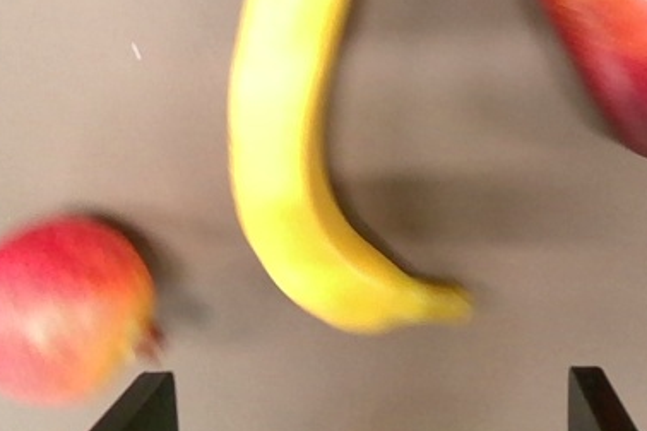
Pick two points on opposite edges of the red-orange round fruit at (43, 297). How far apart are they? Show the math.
Real size ≈ 7.4 cm
Edges: (4, 240), (104, 384)
Apparent size = √((104 − 4)² + (384 − 240)²) = 175 px
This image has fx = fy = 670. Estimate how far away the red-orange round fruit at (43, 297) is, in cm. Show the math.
Distance = focal length × real size ÷ apparent size = 670 × 7.4 ÷ 175 = 28.3 cm
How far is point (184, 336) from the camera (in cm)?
33.9
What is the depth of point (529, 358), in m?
0.322
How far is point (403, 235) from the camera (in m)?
0.305
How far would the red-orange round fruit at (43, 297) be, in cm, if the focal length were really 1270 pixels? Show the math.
Distance = focal length × real size ÷ apparent size = 1270 × 7.4 ÷ 175 = 53.7 cm
